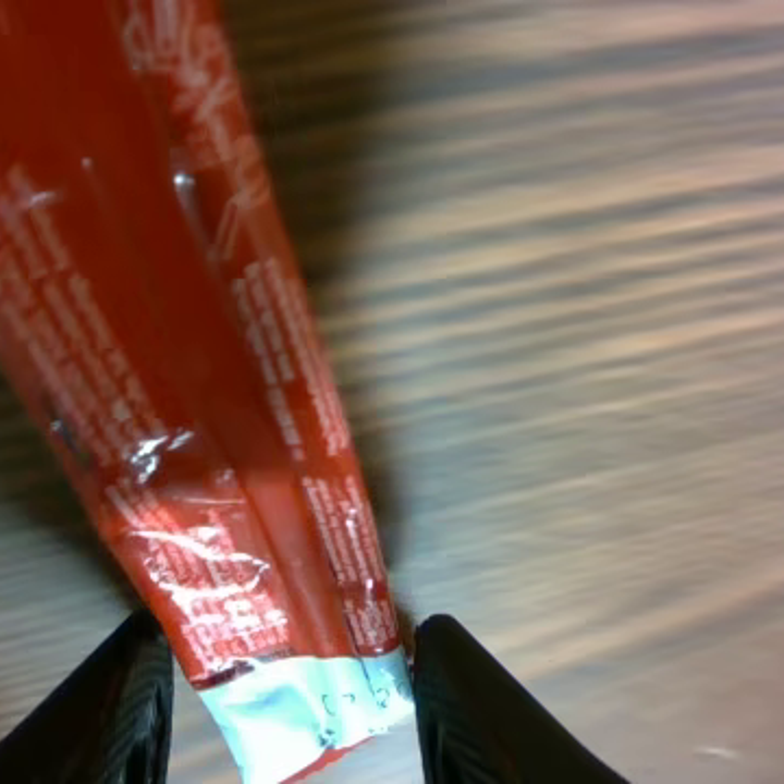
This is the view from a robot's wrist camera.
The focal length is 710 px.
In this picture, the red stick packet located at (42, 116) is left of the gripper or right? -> Left.
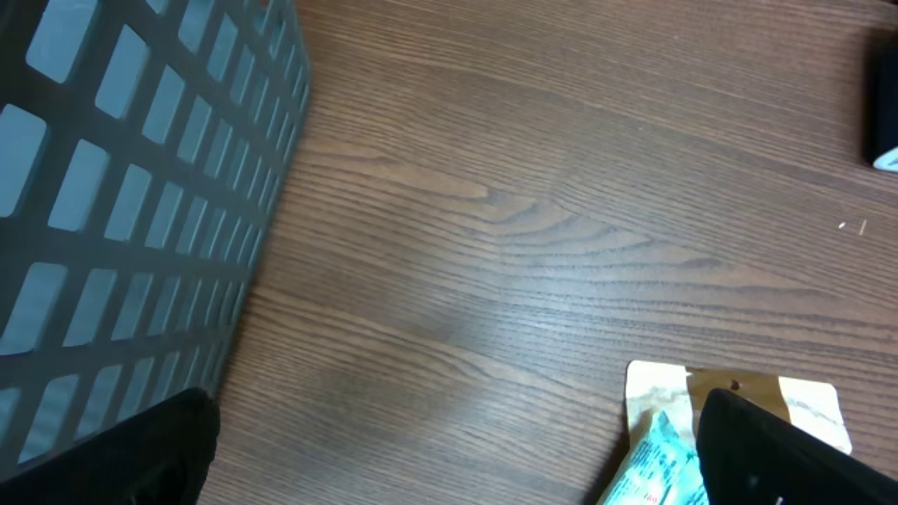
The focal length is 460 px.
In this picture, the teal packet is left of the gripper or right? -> Right.
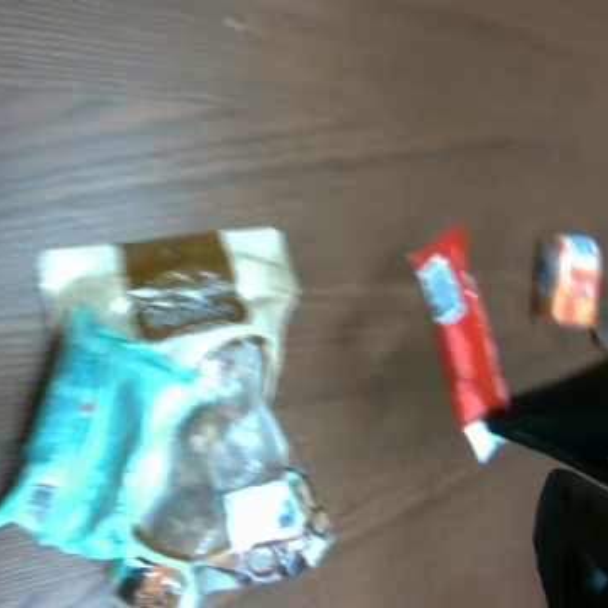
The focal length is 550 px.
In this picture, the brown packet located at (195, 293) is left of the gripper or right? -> Left.
